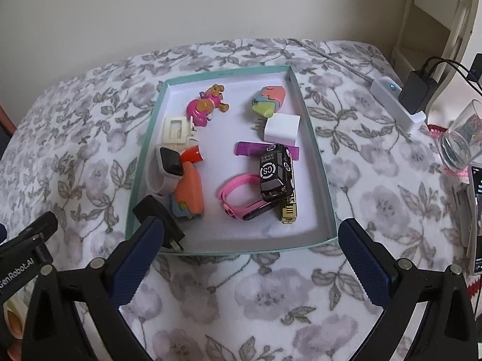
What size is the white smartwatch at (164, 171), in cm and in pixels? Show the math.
Physical span ≈ 5.5 cm
Opposite edges: (157, 195), (172, 149)
Span in the image = √((172 - 157)² + (195 - 149)²) = 48 px
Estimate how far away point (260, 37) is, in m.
0.488
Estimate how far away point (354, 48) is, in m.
0.430
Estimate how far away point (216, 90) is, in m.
0.316
